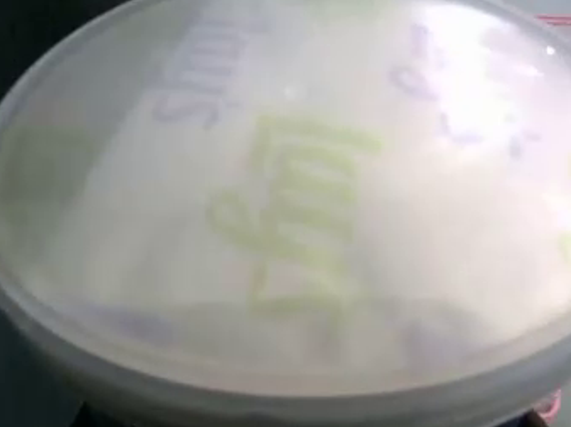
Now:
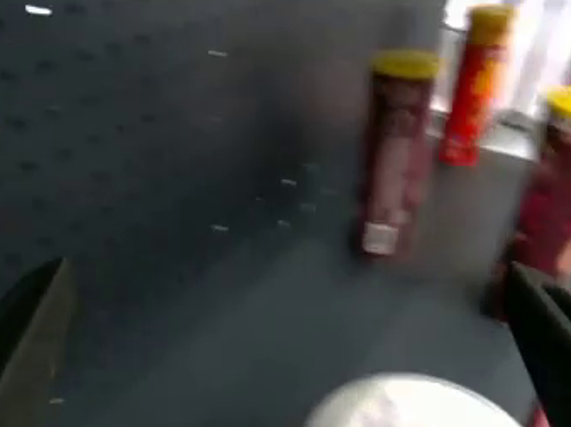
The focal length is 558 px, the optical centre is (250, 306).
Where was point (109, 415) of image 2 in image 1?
out of view
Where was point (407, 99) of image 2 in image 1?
out of view
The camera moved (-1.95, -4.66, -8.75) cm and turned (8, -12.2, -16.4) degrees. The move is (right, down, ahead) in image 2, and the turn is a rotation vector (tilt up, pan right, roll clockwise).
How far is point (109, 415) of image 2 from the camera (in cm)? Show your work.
In image 1: out of view, so can't triangulate
Depth ≈ 44.1 cm
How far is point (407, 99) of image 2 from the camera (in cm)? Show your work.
In image 1: out of view, so can't triangulate
Depth ≈ 49.1 cm
